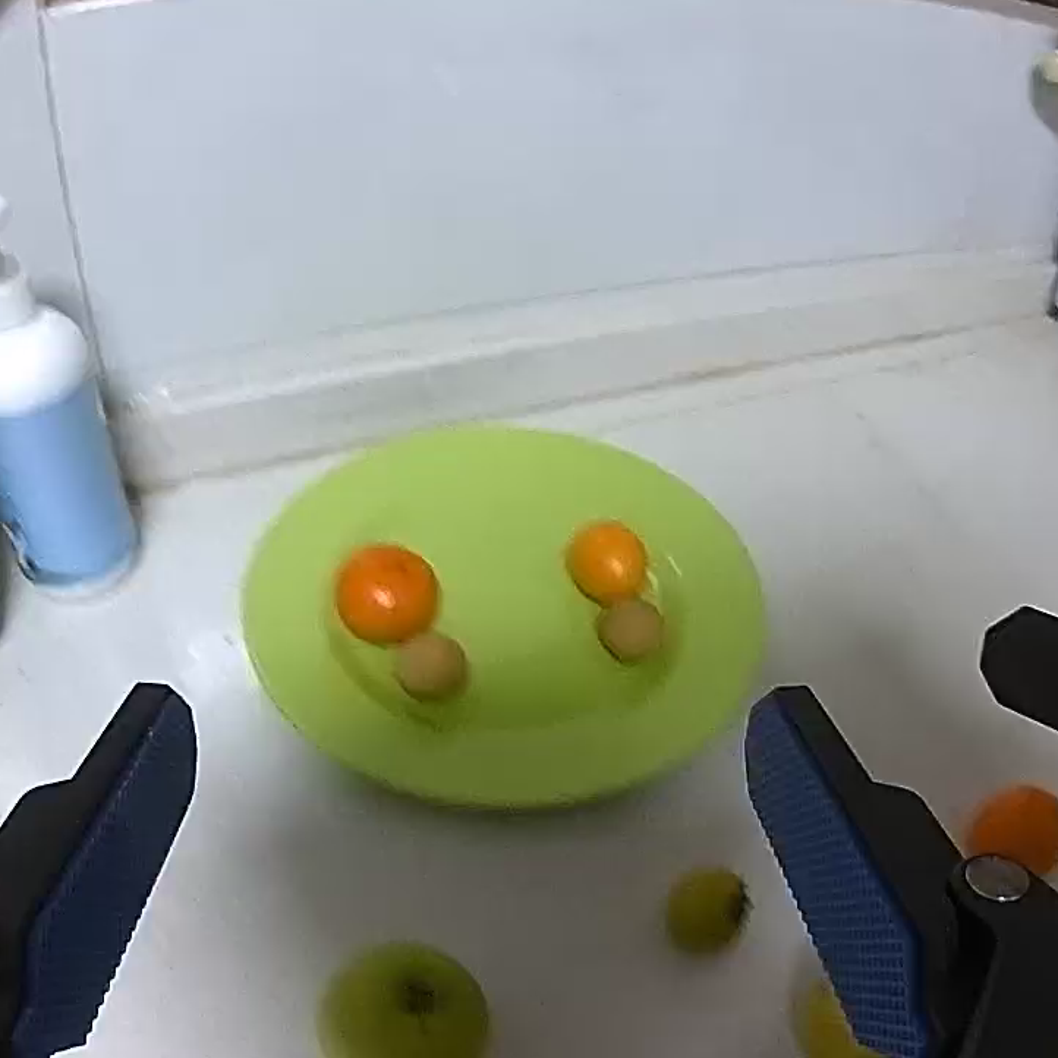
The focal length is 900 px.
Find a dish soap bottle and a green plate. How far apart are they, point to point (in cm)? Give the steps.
Dish soap bottle: at (21, 370), depth ≈ 31.8 cm
Green plate: at (550, 720), depth ≈ 34.0 cm
Gap across the image ≈ 24.6 cm
Depth gap = 34.0 - 31.8 = 2.2 cm
Total distance = sqrt(gap across the image^2 + depth gap^2) = sqrt(24.6^2 + 2.2^2) = 24.7 cm
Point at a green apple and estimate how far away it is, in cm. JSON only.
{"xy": [403, 1017], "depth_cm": 21.0}
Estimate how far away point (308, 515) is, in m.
0.41
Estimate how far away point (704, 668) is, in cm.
34.7
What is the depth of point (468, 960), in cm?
26.3
